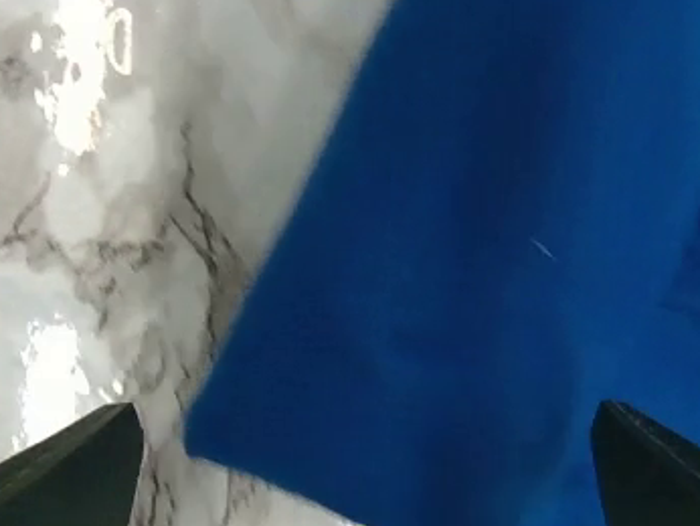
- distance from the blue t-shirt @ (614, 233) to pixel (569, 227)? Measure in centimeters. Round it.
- 1cm.
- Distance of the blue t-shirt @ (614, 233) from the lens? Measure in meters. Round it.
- 0.15m.
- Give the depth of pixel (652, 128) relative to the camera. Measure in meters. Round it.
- 0.15m.
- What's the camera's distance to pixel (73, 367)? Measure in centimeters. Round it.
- 20cm.
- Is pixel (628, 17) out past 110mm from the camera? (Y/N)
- Y.
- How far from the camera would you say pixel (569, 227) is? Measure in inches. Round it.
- 6in.
